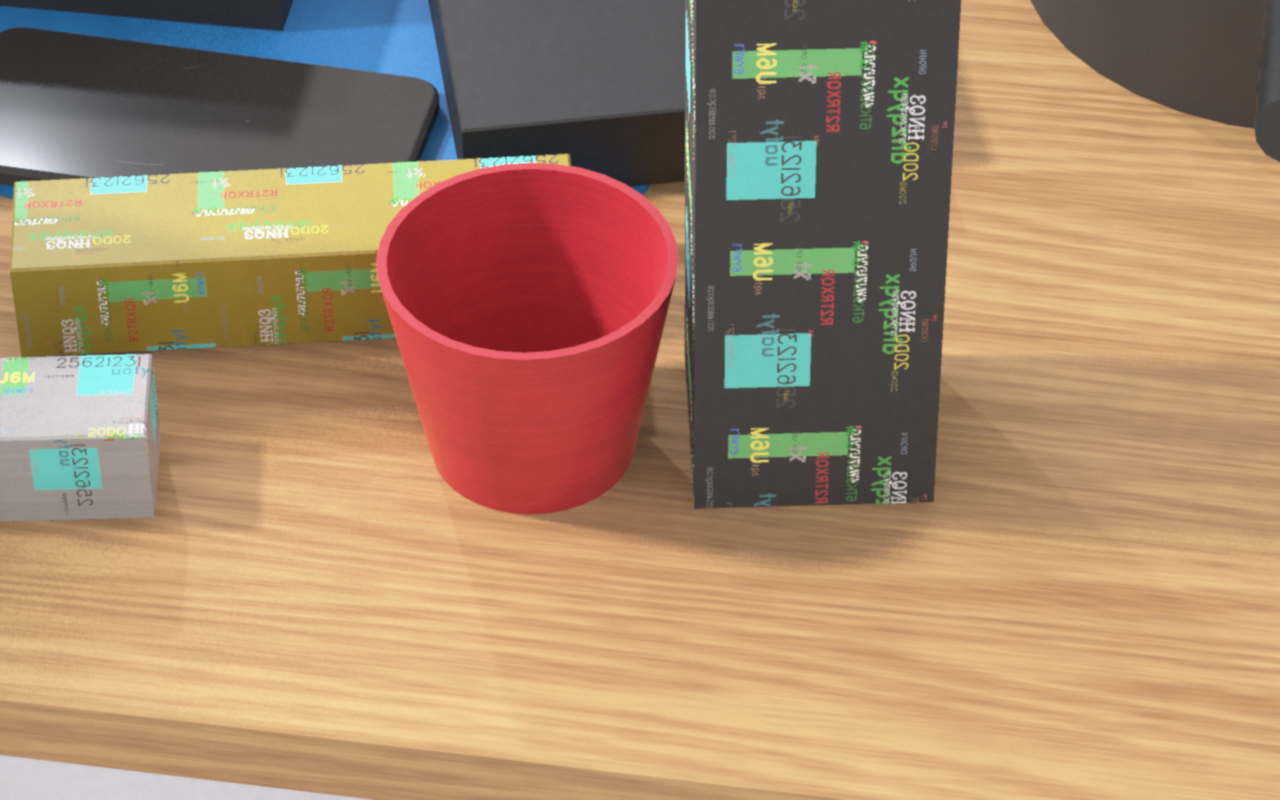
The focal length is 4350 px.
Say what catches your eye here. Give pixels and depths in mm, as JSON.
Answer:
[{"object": "box", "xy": [211, 256], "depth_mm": 1369}]

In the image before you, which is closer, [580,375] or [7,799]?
[580,375]

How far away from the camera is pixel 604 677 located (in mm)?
1287

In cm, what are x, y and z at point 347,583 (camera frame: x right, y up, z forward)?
(-8.8, -5.5, 131.6)

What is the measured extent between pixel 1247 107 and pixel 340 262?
0.319 metres

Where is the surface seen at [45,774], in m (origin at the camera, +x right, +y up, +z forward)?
(-0.318, -0.201, 2.332)

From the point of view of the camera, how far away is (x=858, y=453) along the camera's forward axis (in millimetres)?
1325

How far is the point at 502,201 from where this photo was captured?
1346 millimetres

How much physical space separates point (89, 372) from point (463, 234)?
12.2 cm

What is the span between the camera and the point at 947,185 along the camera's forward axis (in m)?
1.254

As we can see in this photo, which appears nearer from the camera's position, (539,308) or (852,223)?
(852,223)

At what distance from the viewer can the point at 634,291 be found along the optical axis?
52.88 inches

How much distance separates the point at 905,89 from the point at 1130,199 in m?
0.236

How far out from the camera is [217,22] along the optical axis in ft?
4.973

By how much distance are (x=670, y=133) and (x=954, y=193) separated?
9.7cm

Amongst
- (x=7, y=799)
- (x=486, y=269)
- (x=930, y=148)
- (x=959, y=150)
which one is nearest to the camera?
(x=930, y=148)

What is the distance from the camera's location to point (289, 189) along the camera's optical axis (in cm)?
139.3

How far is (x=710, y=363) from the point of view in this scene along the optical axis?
51.10 inches
